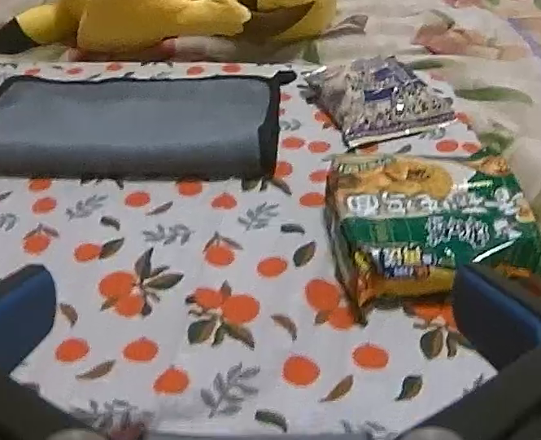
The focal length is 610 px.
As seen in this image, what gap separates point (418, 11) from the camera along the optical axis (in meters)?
0.872

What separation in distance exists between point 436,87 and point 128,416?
1.607 ft

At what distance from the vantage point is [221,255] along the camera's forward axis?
16.47 inches

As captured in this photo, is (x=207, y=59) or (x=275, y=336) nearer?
(x=275, y=336)

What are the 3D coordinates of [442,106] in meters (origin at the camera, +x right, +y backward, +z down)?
(0.167, -0.559, -0.107)

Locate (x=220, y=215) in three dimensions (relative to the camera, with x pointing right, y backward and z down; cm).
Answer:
(-3.7, -45.5, -0.3)

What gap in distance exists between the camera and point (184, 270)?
1.337 ft

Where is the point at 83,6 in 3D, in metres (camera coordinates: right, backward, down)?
(-0.247, -0.729, -0.274)

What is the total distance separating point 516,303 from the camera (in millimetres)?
104

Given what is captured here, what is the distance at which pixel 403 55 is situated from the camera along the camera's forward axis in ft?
2.425

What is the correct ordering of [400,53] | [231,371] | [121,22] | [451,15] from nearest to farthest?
[231,371] → [121,22] → [400,53] → [451,15]

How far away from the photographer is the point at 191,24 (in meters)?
0.694

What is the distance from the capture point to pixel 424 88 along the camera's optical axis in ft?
1.862

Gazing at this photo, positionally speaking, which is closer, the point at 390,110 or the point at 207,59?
the point at 390,110

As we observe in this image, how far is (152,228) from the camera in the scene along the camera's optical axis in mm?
444

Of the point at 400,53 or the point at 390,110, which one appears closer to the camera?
the point at 390,110

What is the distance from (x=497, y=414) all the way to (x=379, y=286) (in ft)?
0.990

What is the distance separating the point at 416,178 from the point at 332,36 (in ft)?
1.423

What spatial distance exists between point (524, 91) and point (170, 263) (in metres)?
0.463

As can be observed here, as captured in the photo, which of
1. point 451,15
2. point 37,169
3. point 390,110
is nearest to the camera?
point 37,169

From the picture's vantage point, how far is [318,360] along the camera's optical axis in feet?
1.119

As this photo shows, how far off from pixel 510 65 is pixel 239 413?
0.577m

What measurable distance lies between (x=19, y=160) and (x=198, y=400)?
0.961ft
